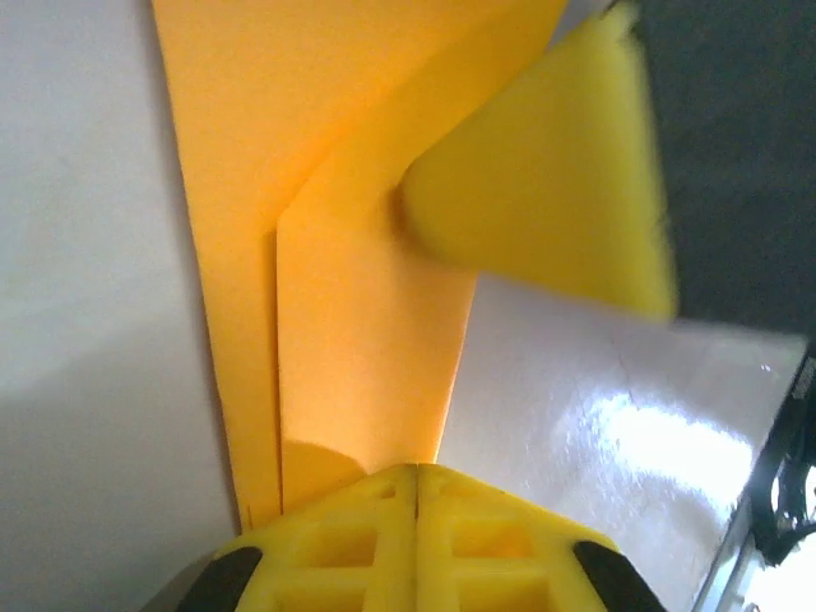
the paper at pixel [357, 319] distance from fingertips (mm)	36
